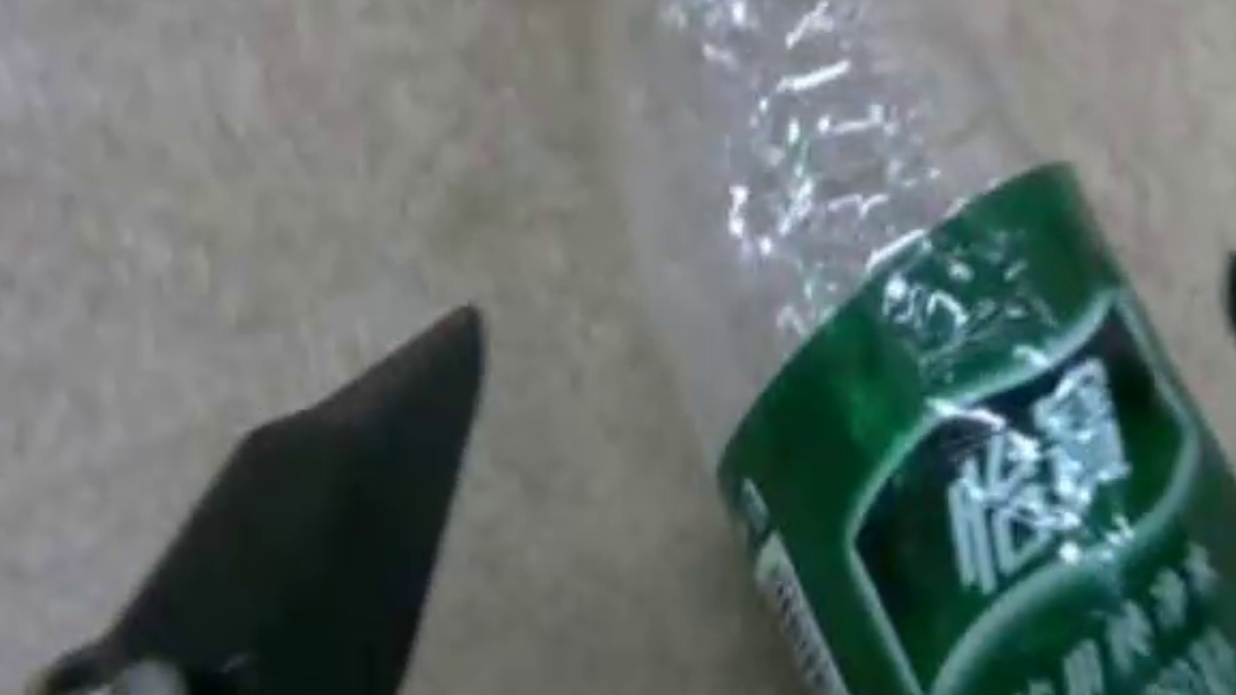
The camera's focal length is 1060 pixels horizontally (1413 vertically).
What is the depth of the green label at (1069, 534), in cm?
11.5
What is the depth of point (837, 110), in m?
0.139
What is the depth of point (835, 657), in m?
0.120
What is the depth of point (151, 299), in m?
0.157
